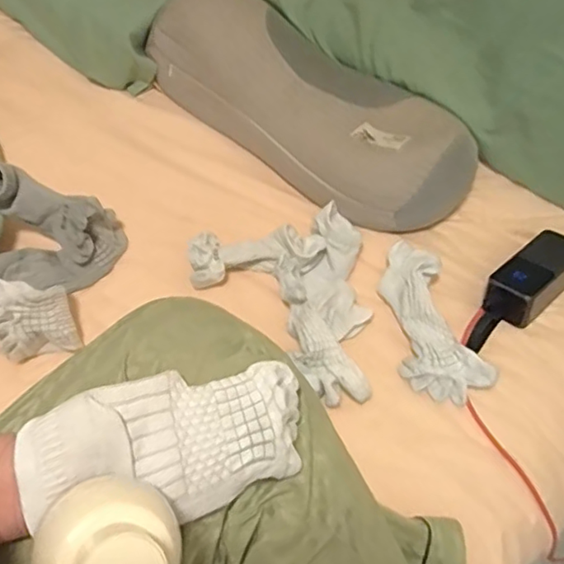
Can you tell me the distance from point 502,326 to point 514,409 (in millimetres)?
99

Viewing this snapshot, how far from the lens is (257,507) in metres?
0.410

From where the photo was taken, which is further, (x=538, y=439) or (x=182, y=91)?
(x=182, y=91)

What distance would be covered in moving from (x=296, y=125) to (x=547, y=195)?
324 mm

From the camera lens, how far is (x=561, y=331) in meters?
0.670

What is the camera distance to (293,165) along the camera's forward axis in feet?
2.411

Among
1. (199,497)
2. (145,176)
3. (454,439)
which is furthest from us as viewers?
(145,176)

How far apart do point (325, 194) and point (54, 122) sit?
406 millimetres

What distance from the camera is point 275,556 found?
0.405 m

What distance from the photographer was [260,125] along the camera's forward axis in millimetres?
749

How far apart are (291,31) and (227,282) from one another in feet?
1.243

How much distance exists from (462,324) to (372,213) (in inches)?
6.42

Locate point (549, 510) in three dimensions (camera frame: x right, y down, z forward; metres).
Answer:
(0.272, 0.233, 0.617)

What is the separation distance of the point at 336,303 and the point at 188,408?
0.294 m

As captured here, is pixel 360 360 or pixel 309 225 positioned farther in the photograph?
pixel 309 225

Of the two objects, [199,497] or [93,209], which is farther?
[93,209]

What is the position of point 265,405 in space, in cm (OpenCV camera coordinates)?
(-1.1, 8.3, 39.6)

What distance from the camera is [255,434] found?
389mm

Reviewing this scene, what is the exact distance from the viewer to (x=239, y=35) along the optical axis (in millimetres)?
748

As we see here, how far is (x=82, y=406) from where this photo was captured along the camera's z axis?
348mm

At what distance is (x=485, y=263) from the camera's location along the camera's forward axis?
0.715 metres

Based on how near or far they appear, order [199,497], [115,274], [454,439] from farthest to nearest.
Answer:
1. [115,274]
2. [454,439]
3. [199,497]

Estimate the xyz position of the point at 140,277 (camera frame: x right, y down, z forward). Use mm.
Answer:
(-166, -5, 676)
